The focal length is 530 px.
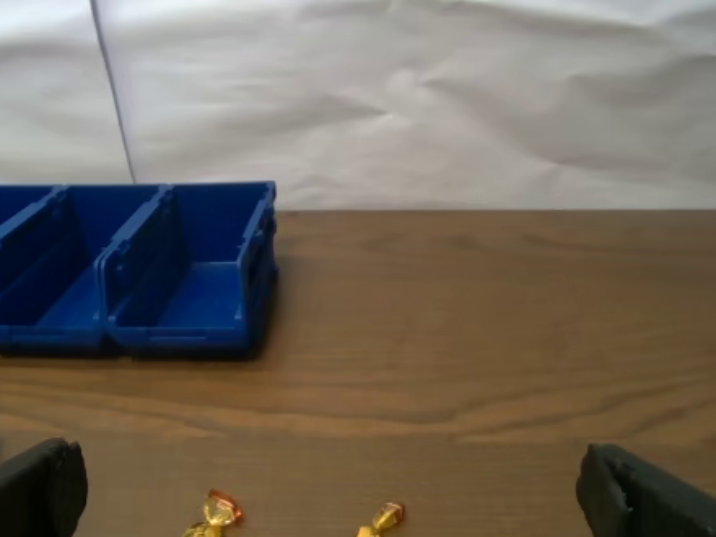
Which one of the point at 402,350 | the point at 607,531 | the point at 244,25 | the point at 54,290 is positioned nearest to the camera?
the point at 607,531

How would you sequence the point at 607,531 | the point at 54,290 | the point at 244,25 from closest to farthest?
the point at 607,531
the point at 54,290
the point at 244,25

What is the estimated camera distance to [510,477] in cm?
29.1

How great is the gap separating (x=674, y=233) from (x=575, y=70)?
0.193 meters

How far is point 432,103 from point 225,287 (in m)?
0.280

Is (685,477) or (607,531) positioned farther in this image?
(685,477)

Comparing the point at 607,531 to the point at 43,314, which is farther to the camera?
the point at 43,314

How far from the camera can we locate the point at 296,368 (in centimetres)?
37.2

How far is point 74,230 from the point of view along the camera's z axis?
48.1 centimetres

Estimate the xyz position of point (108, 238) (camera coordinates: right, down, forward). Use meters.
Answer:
(-0.239, -0.029, 0.499)

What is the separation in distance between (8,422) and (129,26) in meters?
0.390

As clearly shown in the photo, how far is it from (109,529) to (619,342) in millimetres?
354

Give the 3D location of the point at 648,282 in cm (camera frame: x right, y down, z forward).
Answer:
(25.2, 1.2, 47.1)

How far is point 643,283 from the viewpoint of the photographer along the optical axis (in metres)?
0.468

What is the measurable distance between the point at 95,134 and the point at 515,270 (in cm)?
46.2

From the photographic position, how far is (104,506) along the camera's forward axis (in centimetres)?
27.4

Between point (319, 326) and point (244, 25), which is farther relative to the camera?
point (244, 25)

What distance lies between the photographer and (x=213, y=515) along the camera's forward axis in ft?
0.867

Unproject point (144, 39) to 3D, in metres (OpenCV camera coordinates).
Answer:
(-0.214, -0.228, 0.528)

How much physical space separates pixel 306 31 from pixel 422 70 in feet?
0.392

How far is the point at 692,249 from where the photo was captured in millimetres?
524

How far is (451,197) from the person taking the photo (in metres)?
0.601

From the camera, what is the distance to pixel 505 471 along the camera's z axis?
0.965 ft
